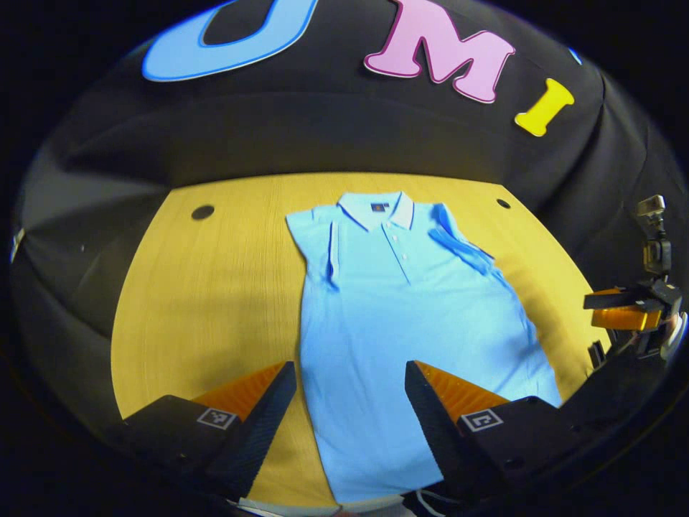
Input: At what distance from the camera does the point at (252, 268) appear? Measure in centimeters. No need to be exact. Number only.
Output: 34
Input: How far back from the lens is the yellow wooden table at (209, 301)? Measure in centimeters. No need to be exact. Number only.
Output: 29
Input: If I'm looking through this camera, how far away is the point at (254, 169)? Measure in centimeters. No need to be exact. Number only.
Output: 47
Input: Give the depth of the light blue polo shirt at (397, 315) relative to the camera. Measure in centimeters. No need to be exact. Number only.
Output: 31
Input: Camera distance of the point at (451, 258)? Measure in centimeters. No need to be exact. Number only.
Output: 40
